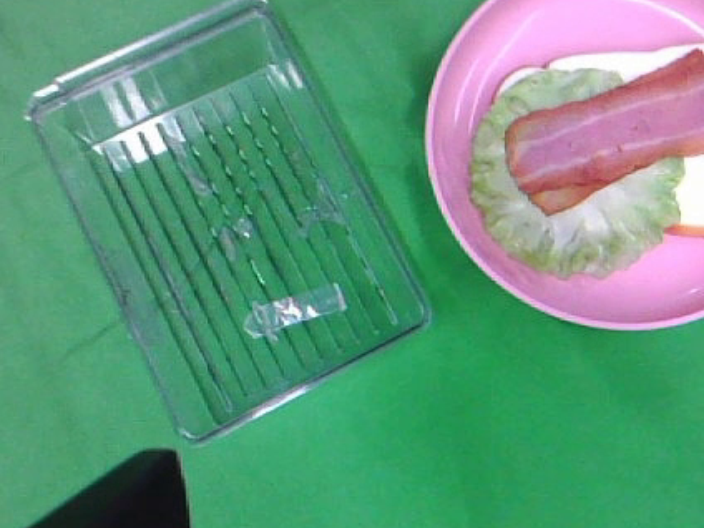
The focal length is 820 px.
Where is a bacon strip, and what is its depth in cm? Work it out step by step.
Position in the image: (684, 108)
Edge pixels: (613, 89), (643, 167)
Size in pixels = √((643 − 613)² + (167 − 89)²) = 84 px
Real size ≈ 4.4 cm
Distance = focal length × real size / size in pixels = 820 × 4.4 / 84 = 43.0 cm
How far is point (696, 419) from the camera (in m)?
0.442
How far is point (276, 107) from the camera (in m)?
0.461
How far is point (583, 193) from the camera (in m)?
0.430
